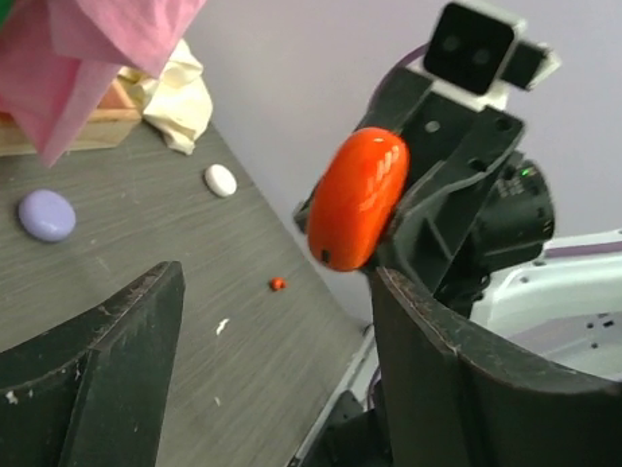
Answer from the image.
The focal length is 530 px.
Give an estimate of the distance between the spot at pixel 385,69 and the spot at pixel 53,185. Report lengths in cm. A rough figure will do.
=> 50
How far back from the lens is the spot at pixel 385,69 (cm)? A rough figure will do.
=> 78
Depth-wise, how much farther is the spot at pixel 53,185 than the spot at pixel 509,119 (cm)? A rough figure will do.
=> 24
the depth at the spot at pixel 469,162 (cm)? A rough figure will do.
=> 23
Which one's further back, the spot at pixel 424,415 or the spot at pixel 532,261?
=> spot at pixel 532,261
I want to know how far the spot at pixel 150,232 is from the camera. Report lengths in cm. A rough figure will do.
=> 57
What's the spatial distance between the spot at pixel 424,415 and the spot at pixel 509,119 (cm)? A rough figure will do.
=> 19
